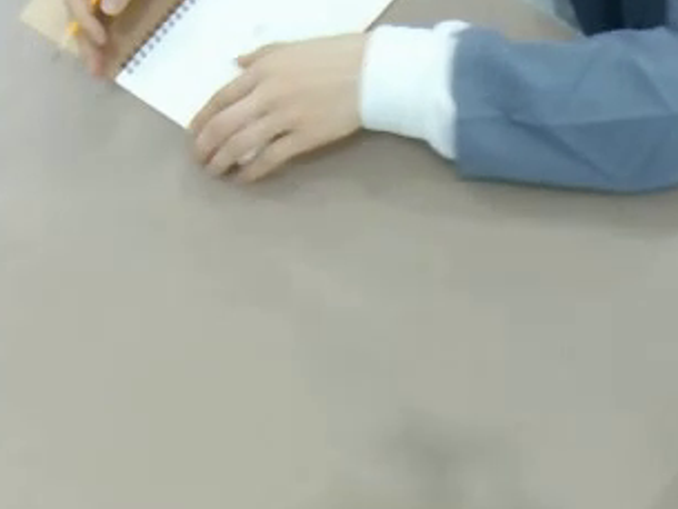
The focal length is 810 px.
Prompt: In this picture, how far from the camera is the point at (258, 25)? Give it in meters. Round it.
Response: 0.63m

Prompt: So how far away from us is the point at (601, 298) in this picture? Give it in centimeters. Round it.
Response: 53cm

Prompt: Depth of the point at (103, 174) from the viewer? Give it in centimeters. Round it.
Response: 61cm

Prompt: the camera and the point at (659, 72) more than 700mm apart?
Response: no

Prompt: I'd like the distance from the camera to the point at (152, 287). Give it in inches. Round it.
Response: 23in

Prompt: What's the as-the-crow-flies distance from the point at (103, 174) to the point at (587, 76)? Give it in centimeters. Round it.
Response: 36cm

